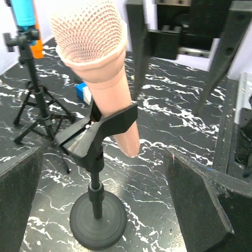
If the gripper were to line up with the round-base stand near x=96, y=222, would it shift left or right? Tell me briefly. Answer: For the round-base stand near x=96, y=222, it's left.
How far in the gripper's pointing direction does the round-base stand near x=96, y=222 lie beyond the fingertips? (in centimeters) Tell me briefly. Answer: Around 3.1 centimetres to go.
